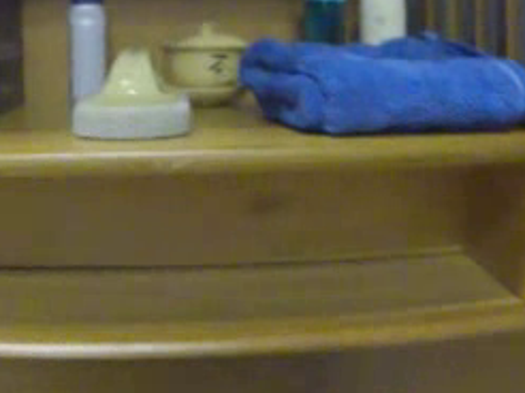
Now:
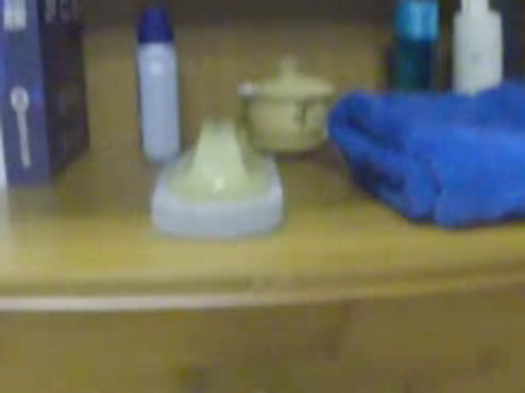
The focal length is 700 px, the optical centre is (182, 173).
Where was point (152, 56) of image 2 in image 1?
[83, 13]
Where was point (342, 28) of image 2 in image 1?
[260, 1]
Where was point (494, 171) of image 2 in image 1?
[377, 83]
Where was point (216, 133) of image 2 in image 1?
[133, 57]
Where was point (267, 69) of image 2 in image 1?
[189, 30]
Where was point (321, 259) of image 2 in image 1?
[217, 154]
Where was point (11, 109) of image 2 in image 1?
out of view
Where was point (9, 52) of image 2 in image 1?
out of view
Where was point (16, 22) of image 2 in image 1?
out of view
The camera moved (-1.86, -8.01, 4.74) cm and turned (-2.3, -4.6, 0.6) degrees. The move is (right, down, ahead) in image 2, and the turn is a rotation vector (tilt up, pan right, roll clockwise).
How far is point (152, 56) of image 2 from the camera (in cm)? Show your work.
Same point in image 1: (83, 13)
Lens distortion: too large to triangulate
Depth ≈ 55.2 cm
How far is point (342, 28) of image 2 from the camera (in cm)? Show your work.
Same point in image 1: (260, 1)
Lens distortion: too large to triangulate
Depth ≈ 64.5 cm
